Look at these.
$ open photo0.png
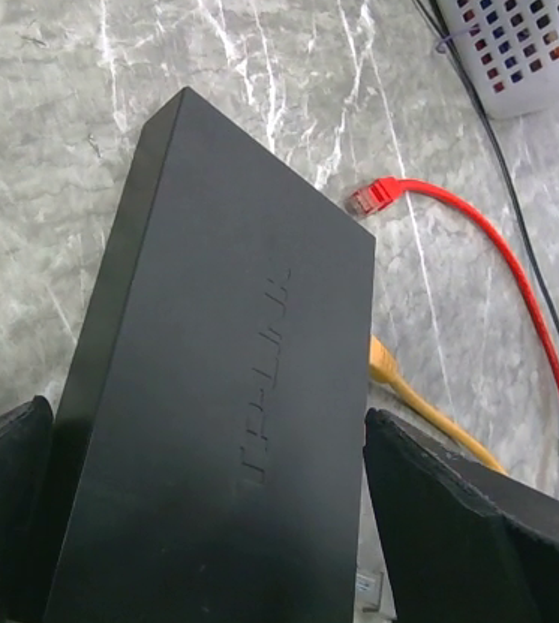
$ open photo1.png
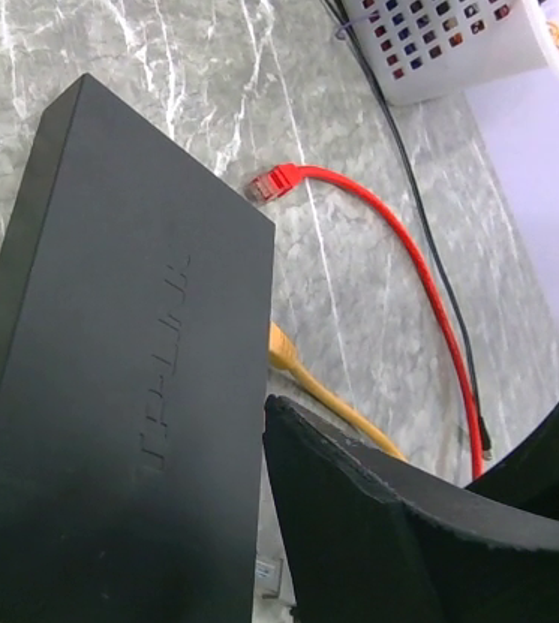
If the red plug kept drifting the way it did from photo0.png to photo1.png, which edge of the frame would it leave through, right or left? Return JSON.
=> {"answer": "left"}
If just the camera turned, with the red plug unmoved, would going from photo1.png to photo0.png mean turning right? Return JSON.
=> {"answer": "no"}
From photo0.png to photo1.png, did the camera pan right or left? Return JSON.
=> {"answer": "right"}
